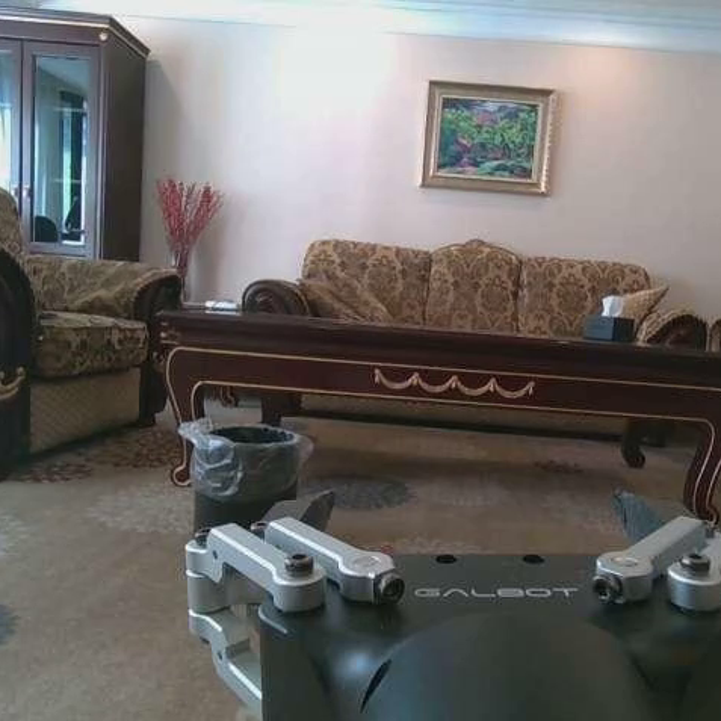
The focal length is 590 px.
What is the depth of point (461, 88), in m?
3.656
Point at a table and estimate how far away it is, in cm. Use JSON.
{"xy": [454, 380], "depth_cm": 168.7}
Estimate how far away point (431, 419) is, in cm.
290.6
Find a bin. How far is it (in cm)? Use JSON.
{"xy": [244, 467], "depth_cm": 118.6}
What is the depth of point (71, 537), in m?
1.311
